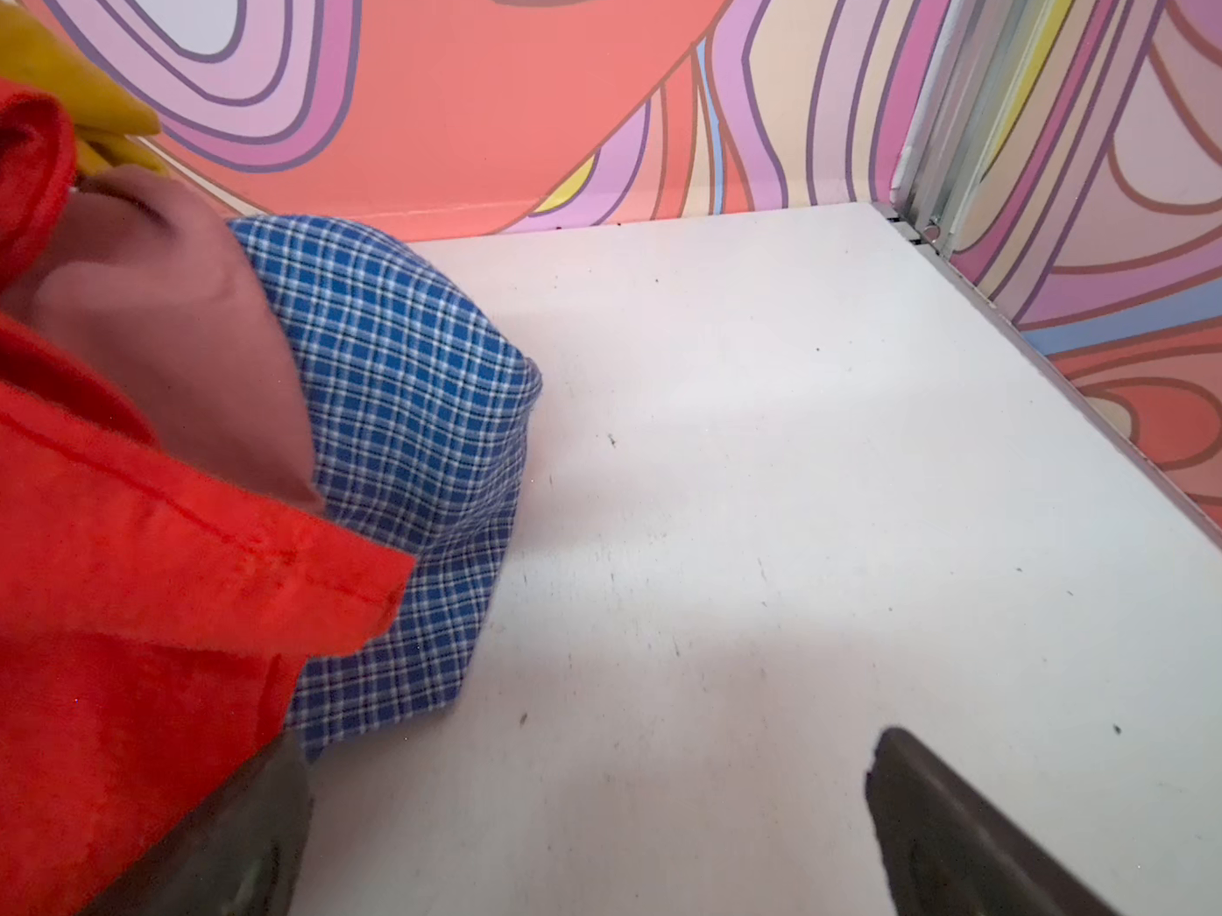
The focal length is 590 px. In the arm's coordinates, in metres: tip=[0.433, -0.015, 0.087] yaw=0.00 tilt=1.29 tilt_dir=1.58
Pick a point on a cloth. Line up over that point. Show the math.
Cloth: at (418, 382)
Spot straight below the gripper: (586, 885)
Gap right in the picture ~ -0.042 m
Gap up in the picture ~ 0.089 m
Picture right, in the arm's axes = (cos(yaw), sin(yaw)) = (cos(0.00), sin(0.00)) = (1.000, 0.000)
Picture up, in the arm's axes = (-sin(yaw), cos(yaw)) = (0.000, 1.000)
Move = gap right * picture right + gap up * picture up = -0.042 * (1.000, 0.000) + 0.089 * (0.000, 1.000) = (-0.042, 0.089) m
Target = tip + move = (0.433, -0.015) + (-0.042, 0.089) = (0.391, 0.074) m
Length of the move = sqrt((-0.042)**2 + 0.089**2) = 0.098 m
Lined up before moving (within 0.02 m)? 0.098 >= 0.02, so no
